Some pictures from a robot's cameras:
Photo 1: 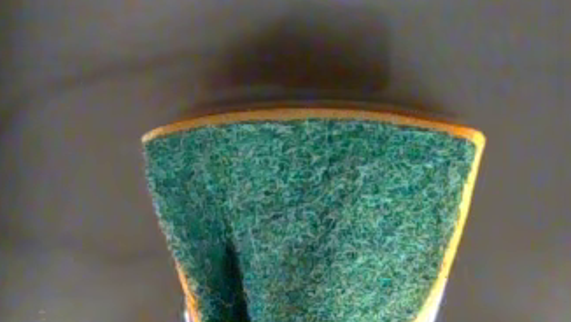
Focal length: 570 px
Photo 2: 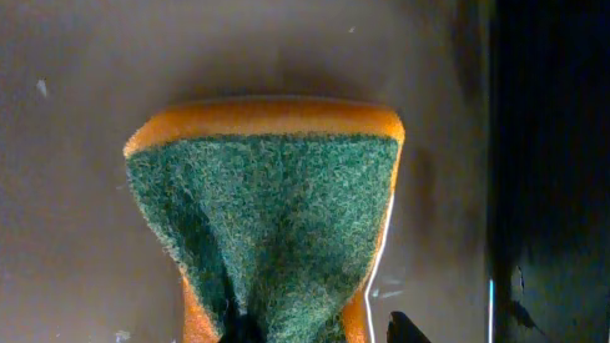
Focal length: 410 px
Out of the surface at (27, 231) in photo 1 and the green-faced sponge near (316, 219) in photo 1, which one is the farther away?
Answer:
That's the surface at (27, 231) in photo 1.
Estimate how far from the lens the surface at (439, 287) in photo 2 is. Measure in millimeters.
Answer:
Somewhere near 110 mm.
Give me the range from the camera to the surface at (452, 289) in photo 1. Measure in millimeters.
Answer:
The depth is 120 mm.
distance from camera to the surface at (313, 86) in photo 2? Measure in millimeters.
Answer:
99 mm.
